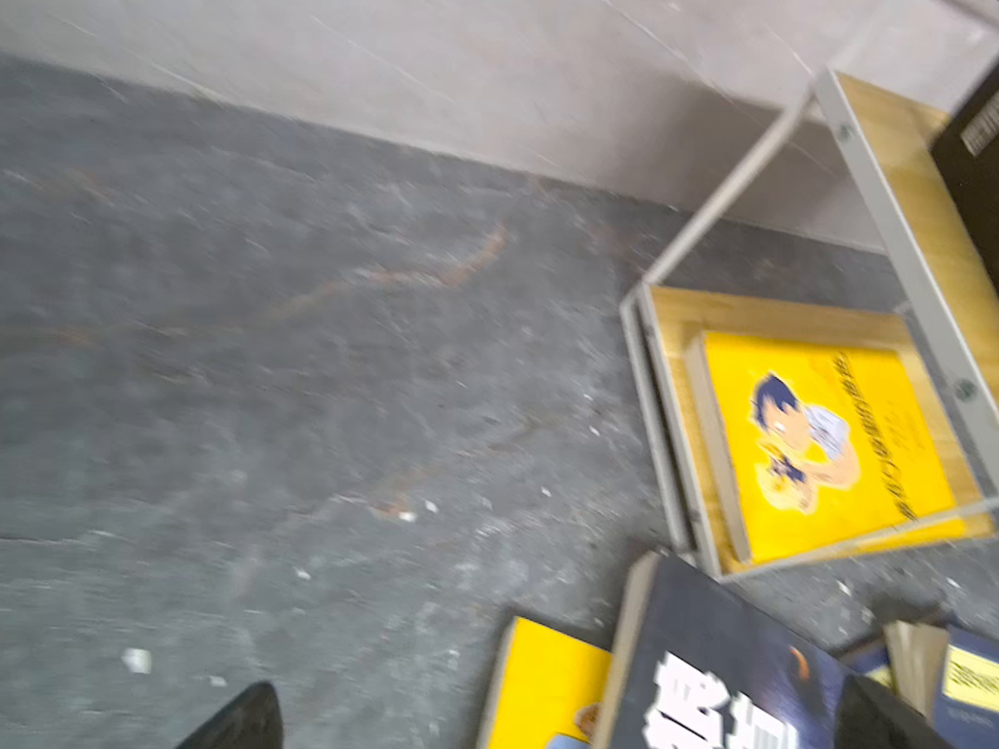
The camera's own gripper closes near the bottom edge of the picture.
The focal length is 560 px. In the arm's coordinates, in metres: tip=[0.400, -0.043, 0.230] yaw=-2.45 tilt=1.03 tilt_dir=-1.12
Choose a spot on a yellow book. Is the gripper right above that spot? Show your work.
Yellow book: pixel (818, 439)
Going straight down, the gripper lands at: (389, 734)
Offset right in the image ≈ 0.264 m
Offset up in the image ≈ 0.168 m
Image right, in the arm's axes = (cos(yaw), sin(yaw)) = (cos(-2.45), sin(-2.45)) = (-0.770, -0.638)
Image up, in the arm's axes = (-sin(yaw), cos(yaw)) = (0.638, -0.770)
Move = offset right · image right + offset up · image up = 0.264 · (-0.770, -0.638) + 0.168 · (0.638, -0.770) = (-0.096, -0.298) m
Goal = tip + move = (0.400, -0.043) + (-0.096, -0.298) = (0.304, -0.341) m
Distance to move = √((-0.096)² + (-0.298)²) = 0.313 m
Lined up (within 0.02 m)? 0.313 ≥ 0.02, so no
